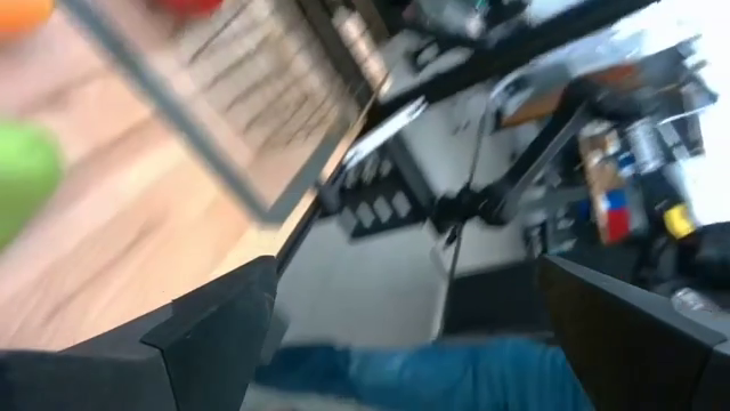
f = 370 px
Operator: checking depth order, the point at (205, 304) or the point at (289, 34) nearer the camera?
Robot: the point at (205, 304)
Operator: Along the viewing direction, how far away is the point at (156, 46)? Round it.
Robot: 36 centimeters
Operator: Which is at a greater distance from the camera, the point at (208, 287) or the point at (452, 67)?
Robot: the point at (452, 67)
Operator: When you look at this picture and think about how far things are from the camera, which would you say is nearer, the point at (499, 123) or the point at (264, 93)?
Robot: the point at (264, 93)
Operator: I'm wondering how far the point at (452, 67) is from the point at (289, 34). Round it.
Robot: 25 centimeters
